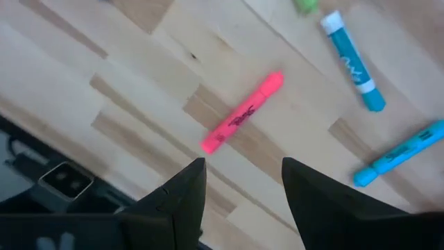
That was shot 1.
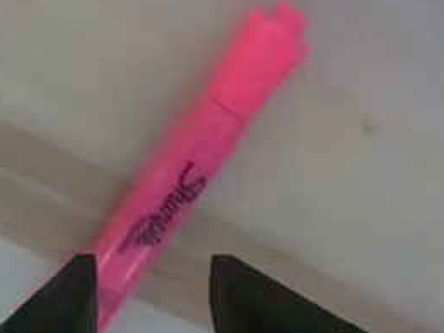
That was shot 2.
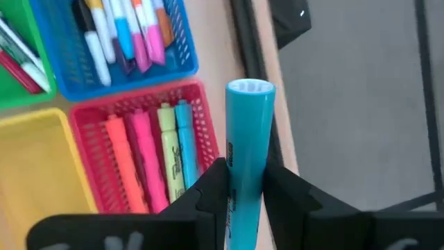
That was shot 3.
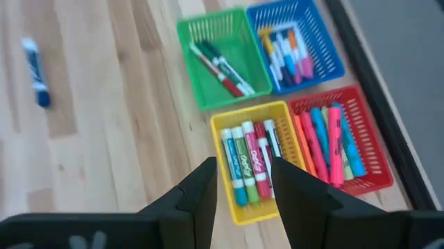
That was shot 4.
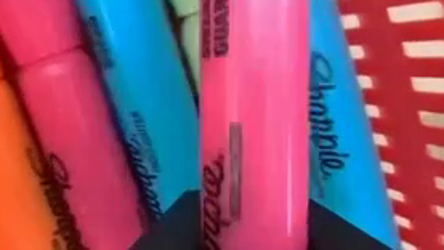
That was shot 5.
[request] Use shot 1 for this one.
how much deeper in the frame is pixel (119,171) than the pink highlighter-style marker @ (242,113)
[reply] 3.8 cm.
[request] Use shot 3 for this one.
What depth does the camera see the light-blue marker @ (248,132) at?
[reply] 8.1 cm.
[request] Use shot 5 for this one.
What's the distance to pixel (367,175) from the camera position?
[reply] 11.5 cm.
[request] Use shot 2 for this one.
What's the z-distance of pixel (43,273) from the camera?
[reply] 17.6 cm.
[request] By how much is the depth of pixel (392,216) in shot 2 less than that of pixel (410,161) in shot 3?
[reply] 122.8 cm.
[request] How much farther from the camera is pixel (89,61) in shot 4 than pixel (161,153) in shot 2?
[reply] 23.2 cm.
